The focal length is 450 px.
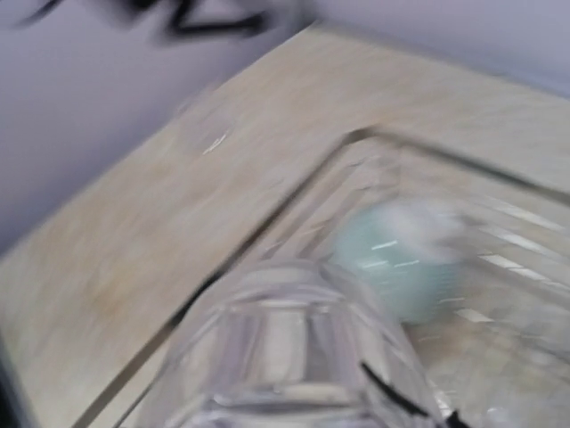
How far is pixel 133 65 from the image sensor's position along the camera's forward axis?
67.2 centimetres

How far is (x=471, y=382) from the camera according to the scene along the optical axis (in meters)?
0.339

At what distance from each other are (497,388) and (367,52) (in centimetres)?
55.4

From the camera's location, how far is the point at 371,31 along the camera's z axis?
757mm

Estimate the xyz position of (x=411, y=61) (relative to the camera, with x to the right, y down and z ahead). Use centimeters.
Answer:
(20.1, -23.5, 66.2)

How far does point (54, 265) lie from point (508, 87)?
2.151 ft

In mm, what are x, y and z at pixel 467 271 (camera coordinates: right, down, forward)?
(175, 54, 407)

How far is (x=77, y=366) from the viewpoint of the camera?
450mm

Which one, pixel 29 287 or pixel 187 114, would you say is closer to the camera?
pixel 29 287

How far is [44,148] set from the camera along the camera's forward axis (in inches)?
24.63

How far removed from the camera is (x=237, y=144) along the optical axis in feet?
2.068

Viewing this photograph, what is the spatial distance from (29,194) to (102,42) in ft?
0.832

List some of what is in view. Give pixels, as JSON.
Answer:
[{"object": "small clear glass", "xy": [285, 357]}]

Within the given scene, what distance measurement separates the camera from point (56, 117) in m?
0.620

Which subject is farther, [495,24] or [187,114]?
[187,114]

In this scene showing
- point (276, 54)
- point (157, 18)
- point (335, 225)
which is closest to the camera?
point (335, 225)

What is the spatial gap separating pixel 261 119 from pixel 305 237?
0.788ft

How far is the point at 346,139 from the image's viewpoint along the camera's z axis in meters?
0.411
